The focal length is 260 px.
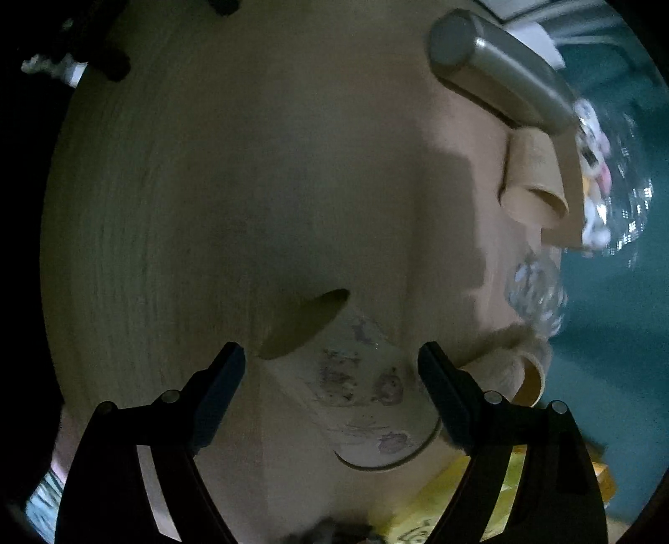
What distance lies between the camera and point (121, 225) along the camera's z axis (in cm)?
9.1

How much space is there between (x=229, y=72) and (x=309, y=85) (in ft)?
0.153

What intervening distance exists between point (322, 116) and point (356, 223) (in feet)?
0.212

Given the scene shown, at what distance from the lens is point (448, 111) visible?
0.523 feet

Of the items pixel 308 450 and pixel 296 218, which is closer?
pixel 296 218

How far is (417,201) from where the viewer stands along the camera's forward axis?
6.14 inches

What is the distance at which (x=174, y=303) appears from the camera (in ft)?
0.354

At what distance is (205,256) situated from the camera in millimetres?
112

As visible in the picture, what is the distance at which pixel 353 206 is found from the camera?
13.8 centimetres

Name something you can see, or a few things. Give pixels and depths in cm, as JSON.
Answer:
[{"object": "bench", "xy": [208, 209], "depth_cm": 10.9}]

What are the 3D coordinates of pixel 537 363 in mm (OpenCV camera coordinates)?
(190, 81, 172)

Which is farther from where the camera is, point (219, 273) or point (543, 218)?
point (543, 218)

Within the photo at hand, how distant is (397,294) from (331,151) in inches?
3.71

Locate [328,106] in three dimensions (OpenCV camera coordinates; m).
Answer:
(-0.002, -0.095, 0.124)

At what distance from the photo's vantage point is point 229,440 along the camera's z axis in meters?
0.127

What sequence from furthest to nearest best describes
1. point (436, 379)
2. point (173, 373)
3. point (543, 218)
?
point (543, 218)
point (173, 373)
point (436, 379)

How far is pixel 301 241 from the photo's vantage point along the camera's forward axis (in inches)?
5.11

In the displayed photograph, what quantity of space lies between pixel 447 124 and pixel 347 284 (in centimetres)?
14.6
